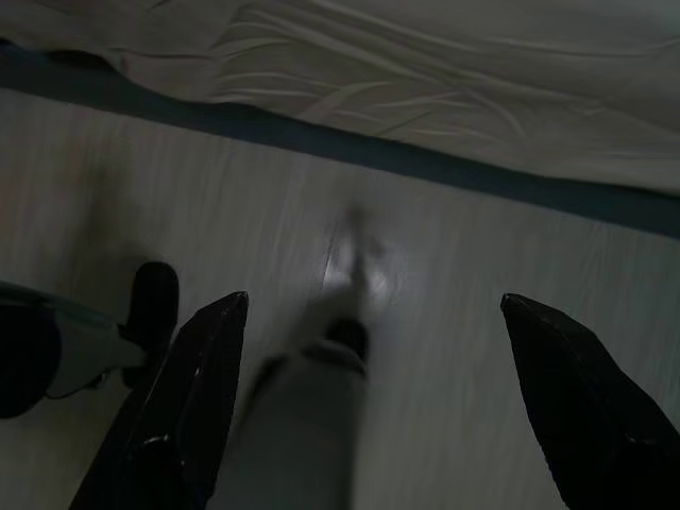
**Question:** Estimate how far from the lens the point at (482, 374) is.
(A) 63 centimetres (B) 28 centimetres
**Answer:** A

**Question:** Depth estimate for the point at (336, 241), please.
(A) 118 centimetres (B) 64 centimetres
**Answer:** B

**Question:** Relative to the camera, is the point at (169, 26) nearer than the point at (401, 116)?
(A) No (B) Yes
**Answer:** B

